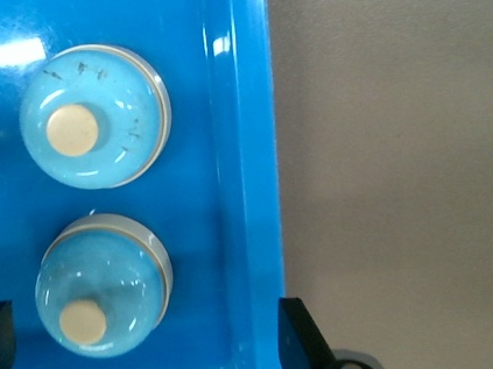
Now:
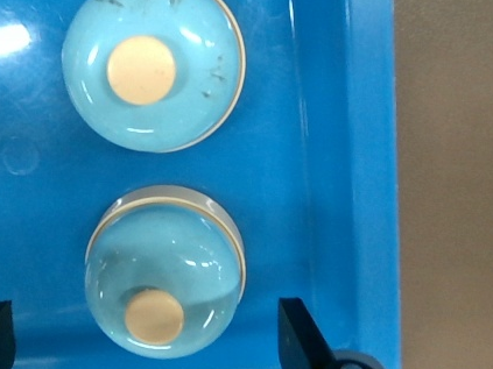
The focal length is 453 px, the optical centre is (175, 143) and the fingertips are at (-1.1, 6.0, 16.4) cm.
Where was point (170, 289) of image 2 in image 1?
[97, 299]
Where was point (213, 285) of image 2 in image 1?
[134, 297]
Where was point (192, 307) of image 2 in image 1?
[116, 314]
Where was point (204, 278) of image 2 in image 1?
[126, 290]
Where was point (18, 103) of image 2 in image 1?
out of view
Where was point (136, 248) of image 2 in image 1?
[73, 266]
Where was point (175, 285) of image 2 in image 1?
[101, 296]
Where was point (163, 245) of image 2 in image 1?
[94, 263]
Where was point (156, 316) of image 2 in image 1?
[84, 321]
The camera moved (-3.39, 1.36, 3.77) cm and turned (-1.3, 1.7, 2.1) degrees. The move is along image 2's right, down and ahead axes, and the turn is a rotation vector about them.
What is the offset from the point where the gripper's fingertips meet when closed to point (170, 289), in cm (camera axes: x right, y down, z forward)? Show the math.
In image 1: (97, 299)
Lens distortion: small
With the camera's turn undone = (97, 299) rotated by (1.3, -1.7, -2.1) degrees = (89, 291)
Parallax in x = 89 - 170 = -81 px
Pixels from centre = 89 - 175 = -86 px
Depth = (focal length * move right - pixels from centre * move ahead) / parallax = (453 * (-3.39) - (-86) * 3.77) / (-81) = (-1535.67 - (-324.22)) / (-81) = -1211.45 / (-81) = 15.0 cm
Right of the camera = (x - centre x) * depth / focal length = (170 - 175) * 15.0 / 453 = -0.2 cm
Down from the camera = (y - centre y) * depth / focal length = (289 - 143) * 15.0 / 453 = 4.8 cm
Offset = (right, down, depth) - fingertips = (-0.2, 4.8, 15.0) - (-1.1, 6.0, 16.4) = (0.9, -1.2, -1.4) cm
Would the fingertips close on that exact spot? maybe
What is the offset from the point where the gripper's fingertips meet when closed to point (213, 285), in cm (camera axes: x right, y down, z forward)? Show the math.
In image 1: (134, 297)
Lens distortion: small
With the camera's turn undone = (134, 297) rotated by (1.3, -1.7, -2.1) degrees = (126, 288)
Parallax in x = 126 - 213 = -87 px
Pixels from centre = 126 - 175 = -49 px
Depth = (focal length * move right - pixels from centre * move ahead) / parallax = (453 * (-3.39) - (-49) * 3.77) / (-87) = (-1535.67 - (-184.73)) / (-87) = -1350.94 / (-87) = 15.5 cm
Right of the camera = (x - centre x) * depth / focal length = (213 - 175) * 15.5 / 453 = 1.3 cm
Down from the camera = (y - centre y) * depth / focal length = (285 - 143) * 15.5 / 453 = 4.9 cm
Offset = (right, down, depth) - fingertips = (1.3, 4.9, 15.5) - (-1.1, 6.0, 16.4) = (2.4, -1.1, -0.9) cm
Would the fingertips close on that exact spot? maybe
